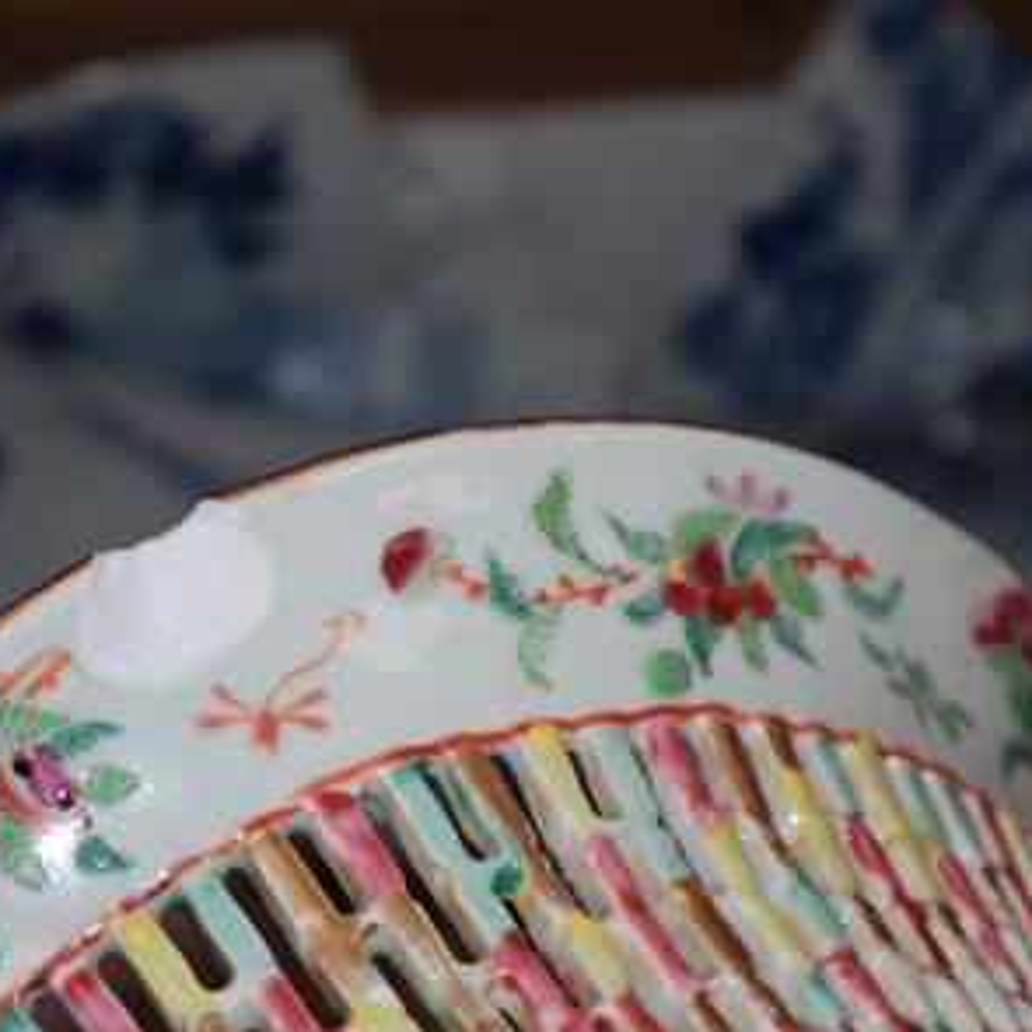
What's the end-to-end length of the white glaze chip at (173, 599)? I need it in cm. 2.0 centimeters
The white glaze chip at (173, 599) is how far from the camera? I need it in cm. 40.0 centimeters
